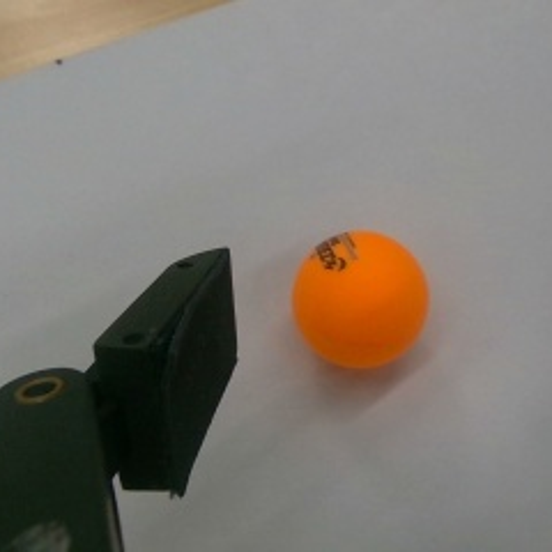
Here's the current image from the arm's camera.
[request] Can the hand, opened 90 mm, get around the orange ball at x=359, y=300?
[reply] yes
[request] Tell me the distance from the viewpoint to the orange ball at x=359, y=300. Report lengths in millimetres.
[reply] Depth: 132 mm.
